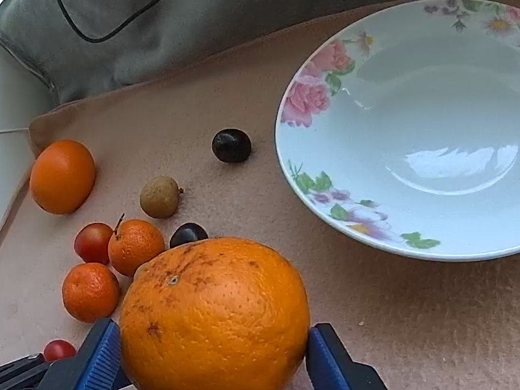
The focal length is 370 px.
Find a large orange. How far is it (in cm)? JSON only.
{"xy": [215, 326], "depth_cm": 10.3}
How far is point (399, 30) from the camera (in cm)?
18.4
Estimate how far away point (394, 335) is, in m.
0.13
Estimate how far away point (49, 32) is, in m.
0.37
